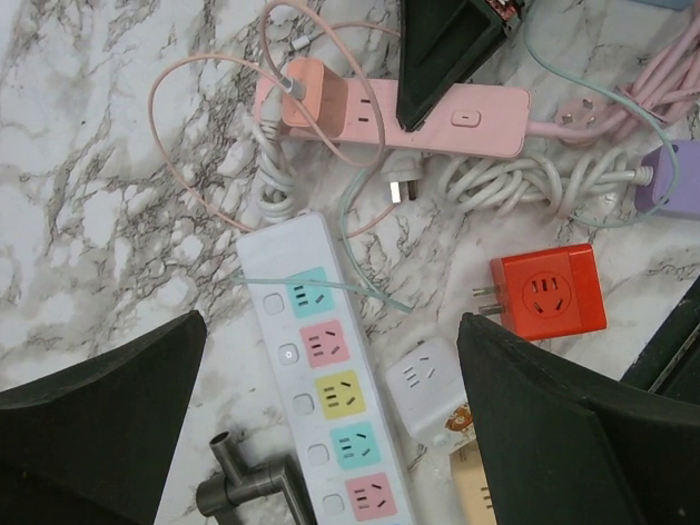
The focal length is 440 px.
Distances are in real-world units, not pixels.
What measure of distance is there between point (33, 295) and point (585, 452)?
0.50 meters

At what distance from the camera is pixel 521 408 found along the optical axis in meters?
0.10

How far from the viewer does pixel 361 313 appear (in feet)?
1.22

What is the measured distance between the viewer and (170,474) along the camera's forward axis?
1.313 ft

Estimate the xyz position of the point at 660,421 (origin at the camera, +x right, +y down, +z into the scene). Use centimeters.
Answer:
(4.1, 2.1, 5.7)

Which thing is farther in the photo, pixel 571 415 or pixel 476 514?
pixel 476 514

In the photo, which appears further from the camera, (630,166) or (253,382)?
(253,382)

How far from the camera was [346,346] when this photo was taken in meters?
0.34

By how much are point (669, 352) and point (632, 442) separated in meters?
0.34

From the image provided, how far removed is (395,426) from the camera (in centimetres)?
36.4

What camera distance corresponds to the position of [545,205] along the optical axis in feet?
1.13

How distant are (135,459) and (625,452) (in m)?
0.10

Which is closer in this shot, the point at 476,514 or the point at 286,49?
the point at 476,514

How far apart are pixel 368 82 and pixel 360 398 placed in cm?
23.3

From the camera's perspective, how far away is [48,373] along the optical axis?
16.68 inches

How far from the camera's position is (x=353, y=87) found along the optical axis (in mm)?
311

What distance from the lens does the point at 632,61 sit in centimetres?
33.5

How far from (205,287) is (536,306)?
0.910 ft

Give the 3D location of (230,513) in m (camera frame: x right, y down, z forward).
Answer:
(-0.104, 0.219, 0.374)

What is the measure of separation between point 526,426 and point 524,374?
11 mm

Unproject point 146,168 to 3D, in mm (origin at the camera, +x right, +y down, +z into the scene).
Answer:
(-190, -88, 407)

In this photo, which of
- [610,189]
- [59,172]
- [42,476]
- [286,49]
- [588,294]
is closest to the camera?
[42,476]

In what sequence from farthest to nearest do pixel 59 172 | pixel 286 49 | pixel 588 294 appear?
pixel 59 172 > pixel 286 49 > pixel 588 294
